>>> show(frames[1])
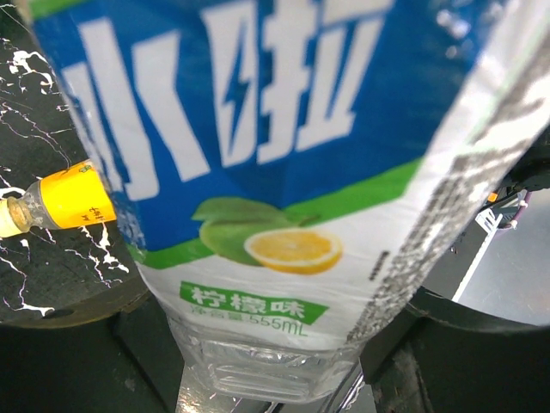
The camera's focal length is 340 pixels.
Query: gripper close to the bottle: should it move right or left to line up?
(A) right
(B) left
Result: B
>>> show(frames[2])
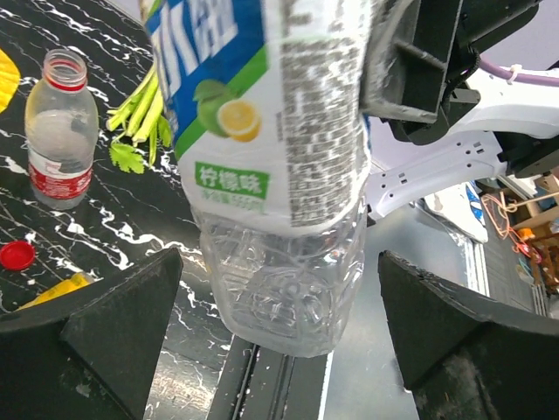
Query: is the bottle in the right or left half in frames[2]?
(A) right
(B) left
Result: B
